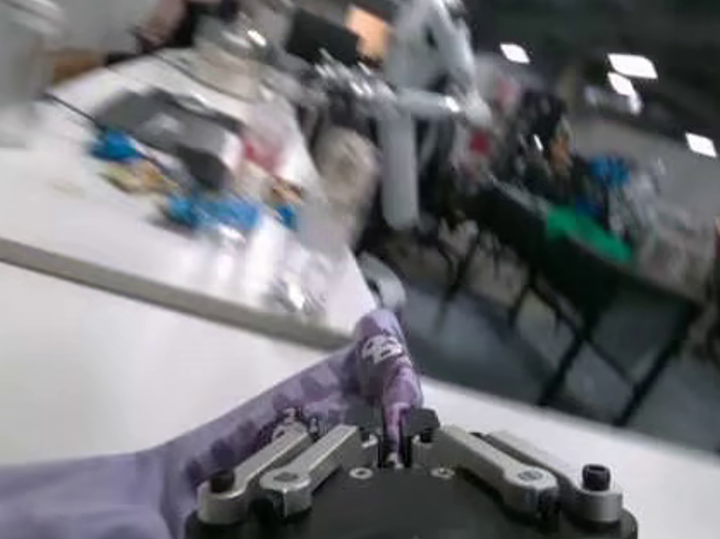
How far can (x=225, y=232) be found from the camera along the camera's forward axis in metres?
0.779

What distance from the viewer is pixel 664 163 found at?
531.5 centimetres

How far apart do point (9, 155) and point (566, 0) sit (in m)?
5.871

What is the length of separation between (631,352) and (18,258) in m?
2.421

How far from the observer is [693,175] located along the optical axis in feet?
17.012

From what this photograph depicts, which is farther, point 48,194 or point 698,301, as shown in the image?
point 698,301

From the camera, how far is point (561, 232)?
2.416 meters

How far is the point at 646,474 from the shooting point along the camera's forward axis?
0.627 m

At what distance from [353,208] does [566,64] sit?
5.824 m

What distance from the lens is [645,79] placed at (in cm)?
536.4

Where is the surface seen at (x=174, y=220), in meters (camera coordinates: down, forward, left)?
(-0.065, 0.749, 0.246)

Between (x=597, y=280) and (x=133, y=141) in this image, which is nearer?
(x=133, y=141)

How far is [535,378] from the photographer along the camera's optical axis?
2.766 meters

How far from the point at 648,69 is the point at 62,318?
6026 millimetres

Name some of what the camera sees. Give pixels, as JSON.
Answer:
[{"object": "purple fabric", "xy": [152, 488]}]

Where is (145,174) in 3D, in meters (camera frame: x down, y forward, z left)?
(-0.139, 0.826, 0.314)

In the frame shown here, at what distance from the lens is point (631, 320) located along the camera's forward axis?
2338 mm

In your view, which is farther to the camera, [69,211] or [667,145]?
[667,145]
